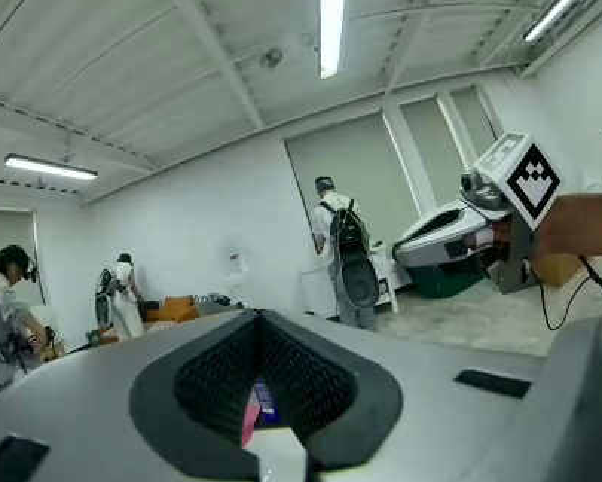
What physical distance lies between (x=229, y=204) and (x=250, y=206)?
1.069 feet

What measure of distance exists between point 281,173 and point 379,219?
5.207 feet

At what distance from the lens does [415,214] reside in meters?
3.260

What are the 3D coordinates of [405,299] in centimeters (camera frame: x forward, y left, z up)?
(292.2, -136.0, -78.9)

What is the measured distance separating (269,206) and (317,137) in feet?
4.211

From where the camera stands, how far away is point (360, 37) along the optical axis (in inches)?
70.35

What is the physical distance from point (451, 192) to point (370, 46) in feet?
7.868

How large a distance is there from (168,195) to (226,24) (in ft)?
9.155

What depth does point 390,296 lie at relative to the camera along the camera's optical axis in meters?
2.717

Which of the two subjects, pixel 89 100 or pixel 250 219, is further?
pixel 250 219

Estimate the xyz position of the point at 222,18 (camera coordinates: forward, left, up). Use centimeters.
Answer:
(109.5, 52.9, 163.5)

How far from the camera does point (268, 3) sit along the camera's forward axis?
1094 millimetres

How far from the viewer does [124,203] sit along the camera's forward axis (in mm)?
3253

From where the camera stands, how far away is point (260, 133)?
3.101 meters

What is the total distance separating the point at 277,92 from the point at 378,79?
1544 mm

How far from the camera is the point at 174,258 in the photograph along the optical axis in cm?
330.1

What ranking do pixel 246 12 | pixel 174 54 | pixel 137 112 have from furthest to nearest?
1. pixel 137 112
2. pixel 174 54
3. pixel 246 12

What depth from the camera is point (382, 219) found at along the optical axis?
327.9 cm

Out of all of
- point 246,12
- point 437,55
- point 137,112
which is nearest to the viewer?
point 246,12

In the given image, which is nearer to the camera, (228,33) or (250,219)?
(228,33)

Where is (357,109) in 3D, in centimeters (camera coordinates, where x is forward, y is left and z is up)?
(304.2, -92.0, 194.8)

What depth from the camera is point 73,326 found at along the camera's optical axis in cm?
276.7

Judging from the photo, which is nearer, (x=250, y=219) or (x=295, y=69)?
(x=295, y=69)
